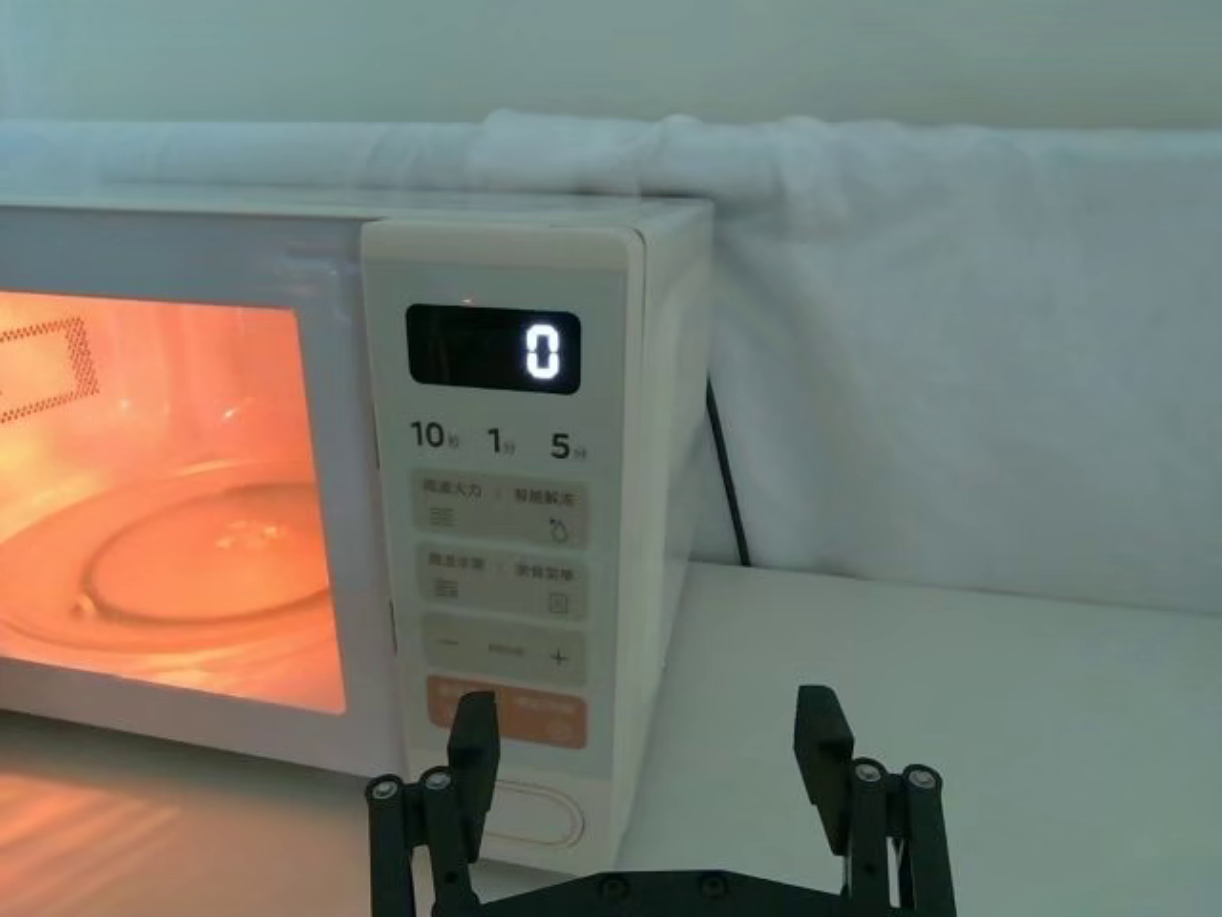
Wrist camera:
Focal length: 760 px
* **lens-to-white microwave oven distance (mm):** 535
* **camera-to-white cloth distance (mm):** 466
